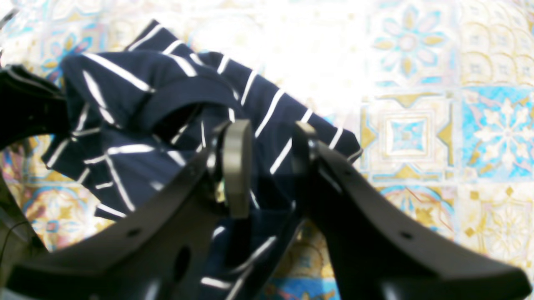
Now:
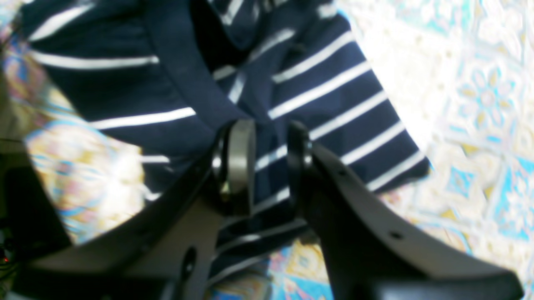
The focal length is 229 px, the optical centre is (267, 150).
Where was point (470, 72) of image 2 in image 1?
[380, 24]
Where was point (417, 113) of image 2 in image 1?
[336, 83]
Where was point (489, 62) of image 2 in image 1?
[399, 6]
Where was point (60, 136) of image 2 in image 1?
[43, 200]
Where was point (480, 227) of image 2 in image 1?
[452, 177]
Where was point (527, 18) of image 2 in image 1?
out of view
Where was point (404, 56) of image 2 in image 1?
[305, 35]
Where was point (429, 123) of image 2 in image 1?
[352, 88]
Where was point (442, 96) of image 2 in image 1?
[357, 58]
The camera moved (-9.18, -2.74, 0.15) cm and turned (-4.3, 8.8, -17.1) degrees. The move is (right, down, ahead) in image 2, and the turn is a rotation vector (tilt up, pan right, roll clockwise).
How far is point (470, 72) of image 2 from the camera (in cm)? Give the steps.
Same point in image 1: (380, 24)
Lens distortion: small
Without the rotation = (380, 24) rotated by (4.3, -8.8, 17.1) degrees = (375, 44)
Parallax in x = 375 - 470 = -95 px
Pixels from centre = 375 - 267 = 108 px
Depth = (focal length * move right - pixels from centre * move ahead) / parallax = (229 * (-9.18) - 108 * 0.15) / (-95) = (-2102.22 - 16.2) / (-95) = -2118.42 / (-95) = 22.3 cm
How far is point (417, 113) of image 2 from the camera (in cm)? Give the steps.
Same point in image 1: (336, 83)
Lens distortion: small
Without the rotation = (336, 83) rotated by (4.3, -8.8, 17.1) degrees = (319, 85)
Parallax in x = 319 - 417 = -98 px
Pixels from centre = 319 - 267 = 52 px
Depth = (focal length * move right - pixels from centre * move ahead) / parallax = (229 * (-9.18) - 52 * 0.15) / (-98) = (-2102.22 - 7.8) / (-98) = -2110.02 / (-98) = 21.5 cm
